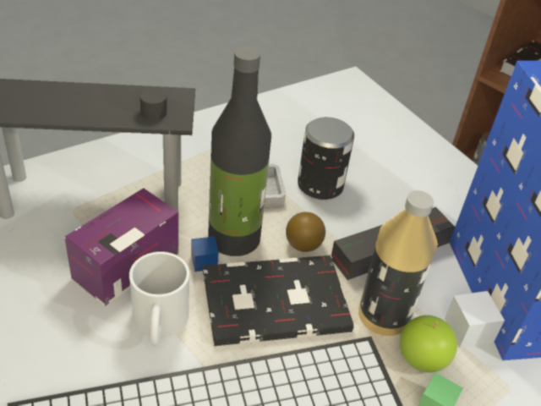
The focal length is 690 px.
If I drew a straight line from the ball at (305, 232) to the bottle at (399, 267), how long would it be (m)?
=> 0.179 meters
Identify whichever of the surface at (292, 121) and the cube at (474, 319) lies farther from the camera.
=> the surface at (292, 121)
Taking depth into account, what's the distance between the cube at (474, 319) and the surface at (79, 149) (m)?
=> 0.654 meters
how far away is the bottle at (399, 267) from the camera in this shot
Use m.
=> 0.801 meters
